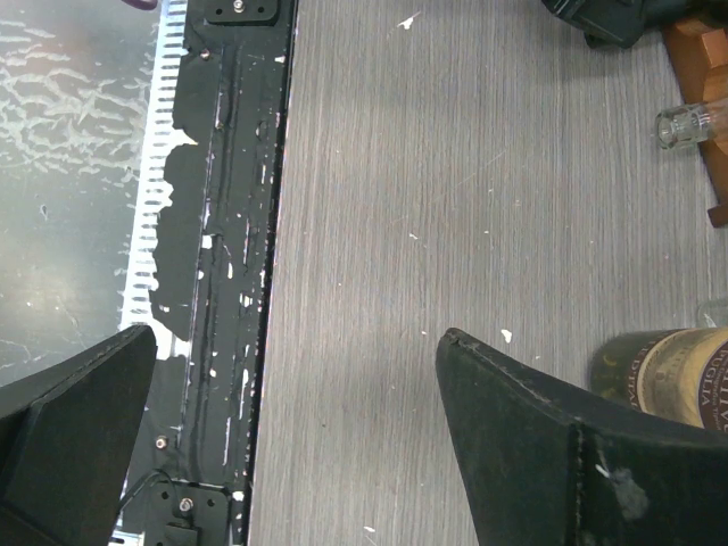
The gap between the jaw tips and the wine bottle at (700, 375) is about 20.9cm.
